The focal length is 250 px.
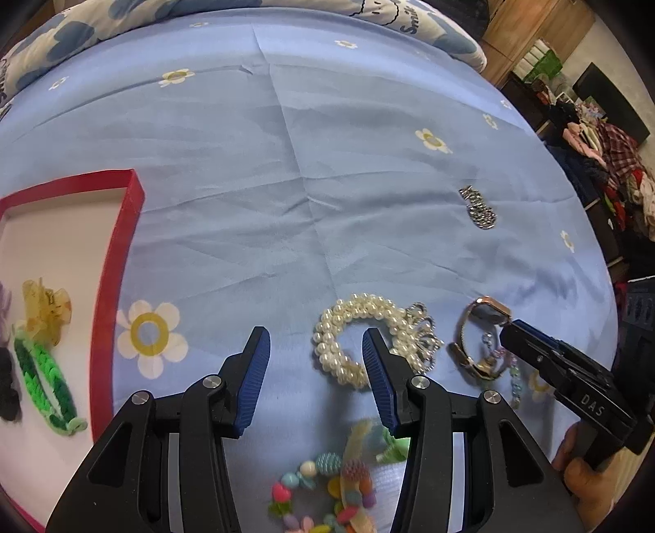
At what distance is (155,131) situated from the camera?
172 mm

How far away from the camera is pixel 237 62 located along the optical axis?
0.784 ft

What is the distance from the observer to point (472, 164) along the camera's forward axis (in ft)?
0.870

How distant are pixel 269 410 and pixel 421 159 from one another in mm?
262

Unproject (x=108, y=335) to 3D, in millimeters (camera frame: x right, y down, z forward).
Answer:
(-116, 36, 102)

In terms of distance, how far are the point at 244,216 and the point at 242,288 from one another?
0.050 meters

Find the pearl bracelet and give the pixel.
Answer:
(348, 333)

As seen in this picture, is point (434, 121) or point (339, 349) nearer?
point (339, 349)

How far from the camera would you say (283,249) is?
6.22 inches

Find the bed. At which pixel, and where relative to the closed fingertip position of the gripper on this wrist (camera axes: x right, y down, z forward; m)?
(285,163), offset (-0.023, -0.118, 0.054)

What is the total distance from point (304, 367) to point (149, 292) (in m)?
0.101

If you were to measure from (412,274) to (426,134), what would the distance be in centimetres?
20.3

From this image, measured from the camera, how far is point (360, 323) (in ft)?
0.487

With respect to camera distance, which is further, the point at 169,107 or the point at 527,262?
the point at 527,262

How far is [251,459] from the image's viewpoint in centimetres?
10.3

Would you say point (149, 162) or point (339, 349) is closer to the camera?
point (339, 349)

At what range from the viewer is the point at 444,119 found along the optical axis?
11.73 inches

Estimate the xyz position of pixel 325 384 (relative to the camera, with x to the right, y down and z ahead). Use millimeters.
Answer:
(5, 63, 129)

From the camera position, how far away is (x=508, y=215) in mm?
245
